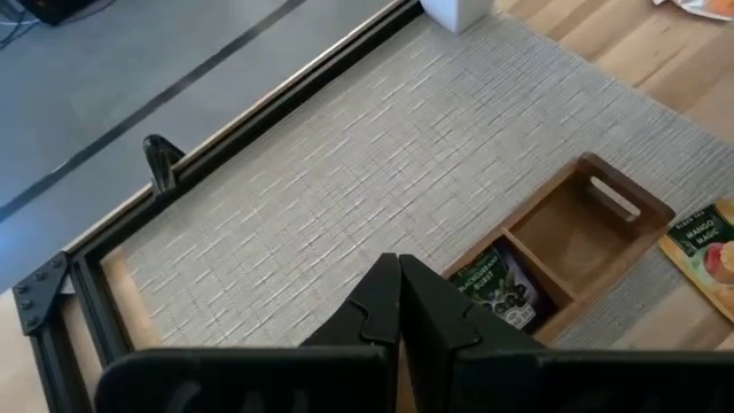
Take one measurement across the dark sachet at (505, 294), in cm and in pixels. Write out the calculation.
Actual size ≈ 6.3 cm
Edges: (476, 257), (533, 330)
Size in the image = √((533 - 476)² + (330 - 257)²) = 93 px
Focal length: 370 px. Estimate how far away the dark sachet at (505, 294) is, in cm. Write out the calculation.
Depth = focal length · actual size / size in the image = 370 · 6.3 / 93 = 25.1 cm
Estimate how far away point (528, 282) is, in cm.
26.5
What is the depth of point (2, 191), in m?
1.725
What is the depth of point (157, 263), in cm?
37.8
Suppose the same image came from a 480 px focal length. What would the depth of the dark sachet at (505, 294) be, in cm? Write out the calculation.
Depth = focal length · actual size / size in the image = 480 · 6.3 / 93 = 32.5 cm
